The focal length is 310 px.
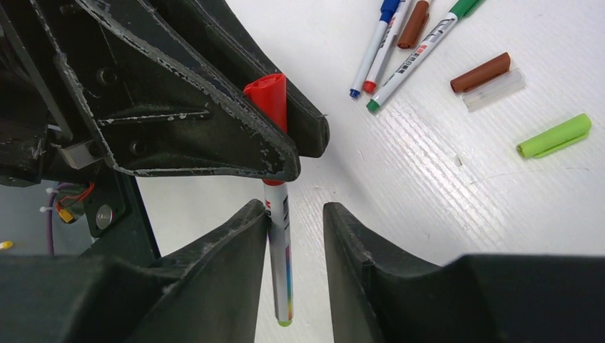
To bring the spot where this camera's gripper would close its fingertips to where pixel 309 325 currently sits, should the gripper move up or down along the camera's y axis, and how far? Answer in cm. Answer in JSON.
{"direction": "down", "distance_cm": 11.2}

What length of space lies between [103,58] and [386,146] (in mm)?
205

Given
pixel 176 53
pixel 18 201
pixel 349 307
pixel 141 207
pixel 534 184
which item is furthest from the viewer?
pixel 18 201

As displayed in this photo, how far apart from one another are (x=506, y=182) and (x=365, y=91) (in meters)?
0.130

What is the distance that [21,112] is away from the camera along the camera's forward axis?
0.636ft

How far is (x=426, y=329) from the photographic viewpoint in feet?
0.123

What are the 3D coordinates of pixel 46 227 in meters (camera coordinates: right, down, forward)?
(-0.362, 0.082, 0.434)

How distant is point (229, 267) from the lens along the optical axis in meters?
0.071

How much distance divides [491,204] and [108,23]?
9.49 inches

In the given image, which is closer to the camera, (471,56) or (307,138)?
(307,138)

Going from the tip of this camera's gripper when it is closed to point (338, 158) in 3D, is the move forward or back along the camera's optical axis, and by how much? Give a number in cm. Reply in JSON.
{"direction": "forward", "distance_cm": 12.4}

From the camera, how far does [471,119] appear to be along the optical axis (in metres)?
0.233

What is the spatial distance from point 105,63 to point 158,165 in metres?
0.042

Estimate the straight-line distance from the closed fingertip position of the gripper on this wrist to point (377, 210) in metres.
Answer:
0.121

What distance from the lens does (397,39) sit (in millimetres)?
268

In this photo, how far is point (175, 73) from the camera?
0.100 meters

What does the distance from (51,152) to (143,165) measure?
31.0 centimetres

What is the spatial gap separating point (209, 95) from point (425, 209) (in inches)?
7.58

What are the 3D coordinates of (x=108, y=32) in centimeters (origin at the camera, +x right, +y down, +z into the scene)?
(-6.9, -5.0, 11.1)

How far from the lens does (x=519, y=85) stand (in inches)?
8.68

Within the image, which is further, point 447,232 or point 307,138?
point 447,232

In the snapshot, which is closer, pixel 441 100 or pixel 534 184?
pixel 534 184

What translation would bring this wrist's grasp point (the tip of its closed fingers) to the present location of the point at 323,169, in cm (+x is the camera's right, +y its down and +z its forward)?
(2.4, -1.9, 12.8)

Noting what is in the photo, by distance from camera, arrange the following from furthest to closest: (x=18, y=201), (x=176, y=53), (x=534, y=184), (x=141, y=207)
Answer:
(x=18, y=201) → (x=141, y=207) → (x=534, y=184) → (x=176, y=53)

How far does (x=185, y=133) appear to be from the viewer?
4.64 inches

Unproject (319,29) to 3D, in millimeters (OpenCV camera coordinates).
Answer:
(20, -140, 306)

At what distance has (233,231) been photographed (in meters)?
0.100
